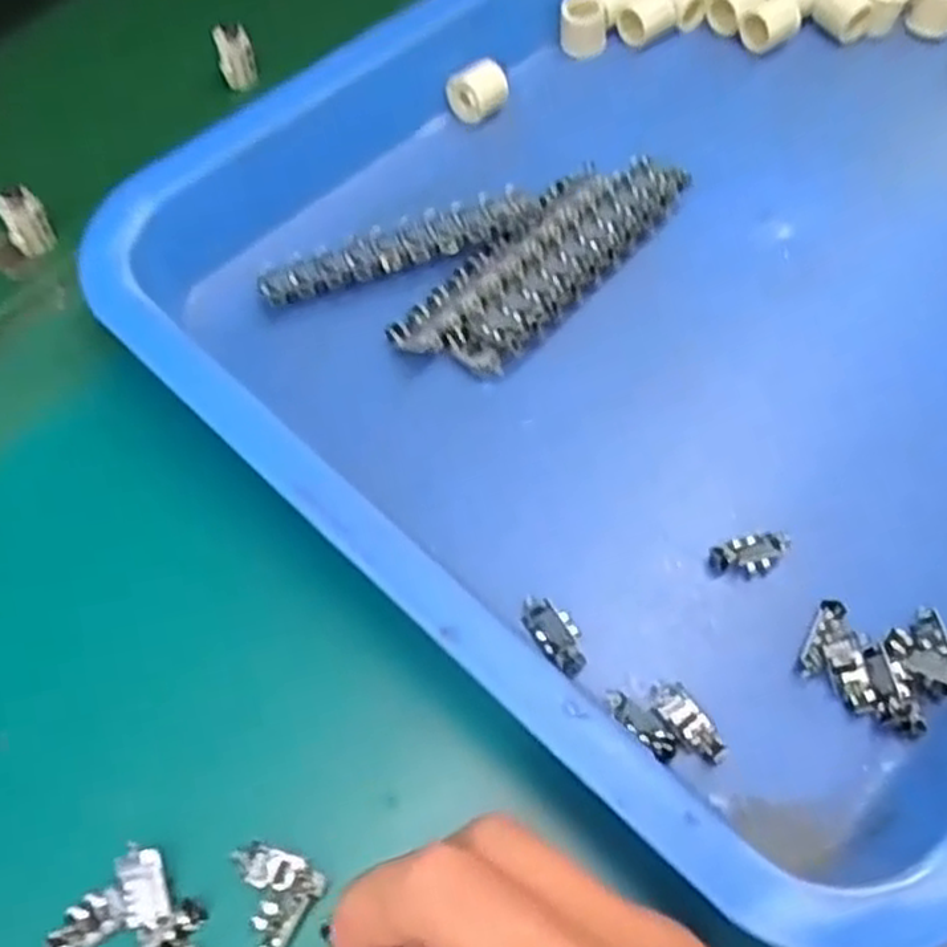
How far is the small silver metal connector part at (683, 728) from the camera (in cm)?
27.5
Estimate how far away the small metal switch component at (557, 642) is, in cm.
28.7
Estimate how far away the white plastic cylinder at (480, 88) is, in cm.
39.9
